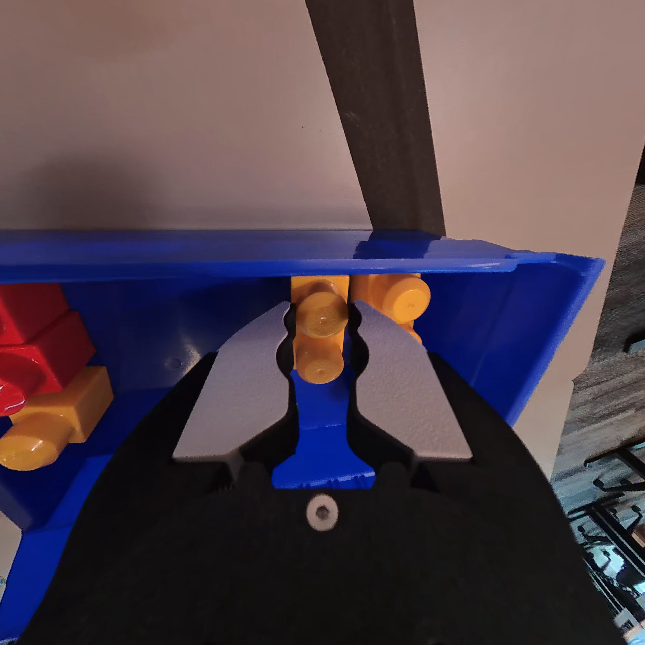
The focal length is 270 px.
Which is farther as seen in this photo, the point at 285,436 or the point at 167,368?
the point at 167,368

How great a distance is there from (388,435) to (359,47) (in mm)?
173

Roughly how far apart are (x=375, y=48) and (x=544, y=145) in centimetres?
12.2

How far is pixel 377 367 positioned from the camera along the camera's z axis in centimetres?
8.8

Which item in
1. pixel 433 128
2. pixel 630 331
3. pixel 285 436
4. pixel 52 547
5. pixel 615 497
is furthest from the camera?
pixel 615 497

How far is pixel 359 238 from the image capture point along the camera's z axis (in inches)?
5.23

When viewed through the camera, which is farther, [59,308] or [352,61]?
[59,308]

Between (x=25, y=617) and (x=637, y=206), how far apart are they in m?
1.739

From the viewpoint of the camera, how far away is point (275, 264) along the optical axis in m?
0.073

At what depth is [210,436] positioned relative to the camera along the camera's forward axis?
0.218 ft

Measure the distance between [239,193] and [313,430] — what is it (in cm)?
21.0

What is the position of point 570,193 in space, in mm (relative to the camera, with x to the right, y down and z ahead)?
(174, -91, 190)

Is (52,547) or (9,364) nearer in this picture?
(9,364)

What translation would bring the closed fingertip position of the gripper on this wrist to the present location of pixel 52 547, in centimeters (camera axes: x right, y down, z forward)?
(-18.0, 15.9, 3.6)

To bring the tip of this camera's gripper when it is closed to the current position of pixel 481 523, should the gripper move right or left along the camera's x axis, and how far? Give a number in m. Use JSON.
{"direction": "right", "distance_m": 0.028}

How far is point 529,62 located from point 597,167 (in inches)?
3.57

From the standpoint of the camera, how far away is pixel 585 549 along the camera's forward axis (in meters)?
3.271

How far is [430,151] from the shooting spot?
160 millimetres

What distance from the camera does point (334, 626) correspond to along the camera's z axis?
38 mm

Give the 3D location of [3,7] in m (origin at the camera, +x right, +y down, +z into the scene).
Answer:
(-0.124, -0.123, 0.105)

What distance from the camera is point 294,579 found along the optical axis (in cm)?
4.2

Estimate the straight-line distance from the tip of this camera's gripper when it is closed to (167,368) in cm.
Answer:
13.2

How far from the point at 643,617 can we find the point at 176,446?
13.766 ft

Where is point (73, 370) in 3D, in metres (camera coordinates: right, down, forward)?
(-0.146, 0.028, 0.158)

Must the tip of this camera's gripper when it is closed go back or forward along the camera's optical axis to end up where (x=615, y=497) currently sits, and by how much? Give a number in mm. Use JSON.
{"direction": "forward", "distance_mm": 2548}

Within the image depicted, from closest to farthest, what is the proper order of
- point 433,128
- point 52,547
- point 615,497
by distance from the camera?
point 433,128
point 52,547
point 615,497

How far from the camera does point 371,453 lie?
7.2 centimetres
